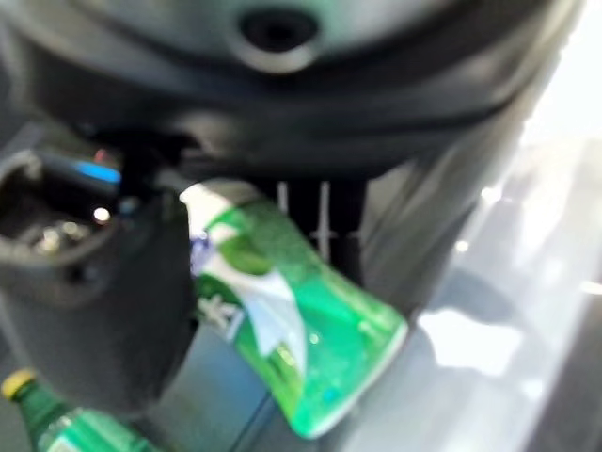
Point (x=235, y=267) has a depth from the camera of 9 centimeters.
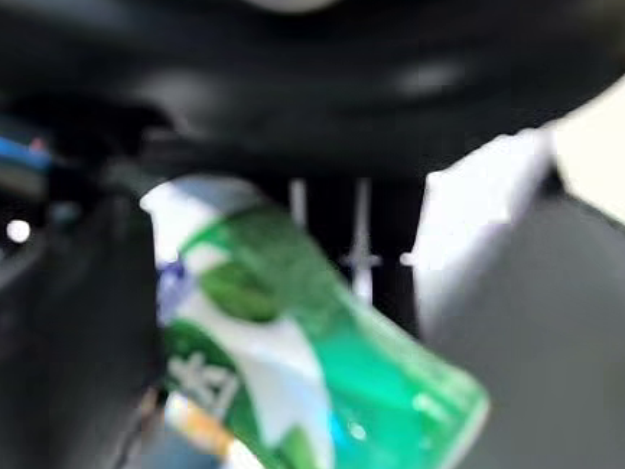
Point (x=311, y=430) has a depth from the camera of 8 centimeters.
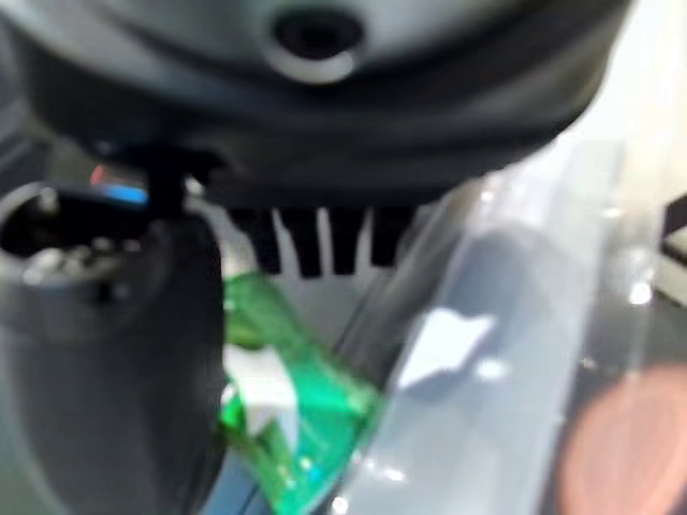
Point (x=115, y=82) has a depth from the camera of 4 centimeters.
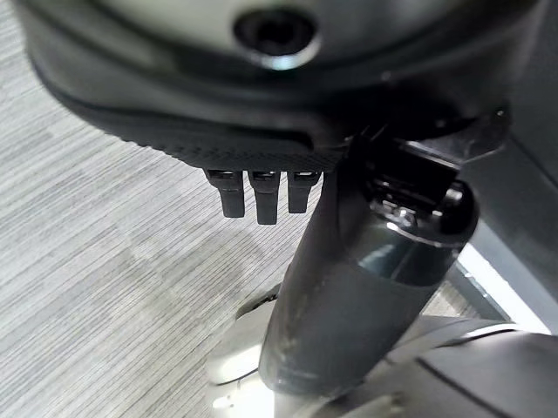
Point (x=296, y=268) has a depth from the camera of 9 centimeters.
